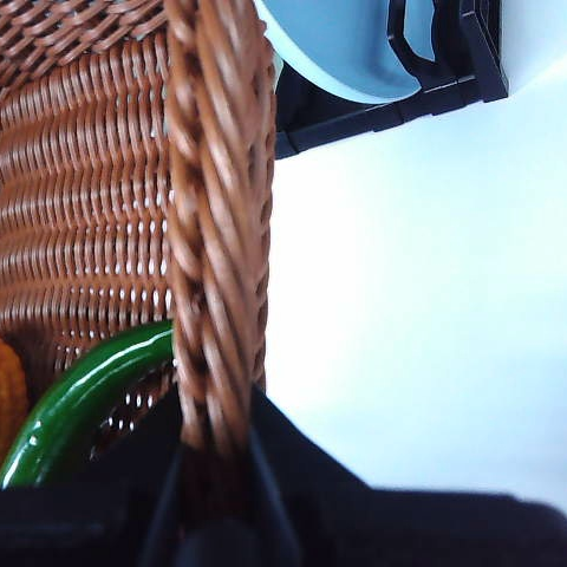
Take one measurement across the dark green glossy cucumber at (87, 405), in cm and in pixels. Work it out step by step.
Actual size ~ 1.7 cm
Edge pixels: (58, 380), (103, 420)
Apparent size = sqrt((103 - 58)**2 + (420 - 380)**2) = 60 px
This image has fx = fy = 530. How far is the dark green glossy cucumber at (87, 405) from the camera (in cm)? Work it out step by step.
Distance from the camera = focal length * actual size / apparent size = 530 * 1.7 / 60 = 15.0 cm
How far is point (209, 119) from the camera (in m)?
0.096
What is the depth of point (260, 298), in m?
0.107
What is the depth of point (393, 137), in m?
0.434
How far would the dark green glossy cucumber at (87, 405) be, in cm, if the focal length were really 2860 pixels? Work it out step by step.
Distance from the camera = focal length * actual size / apparent size = 2860 * 1.7 / 60 = 81.0 cm
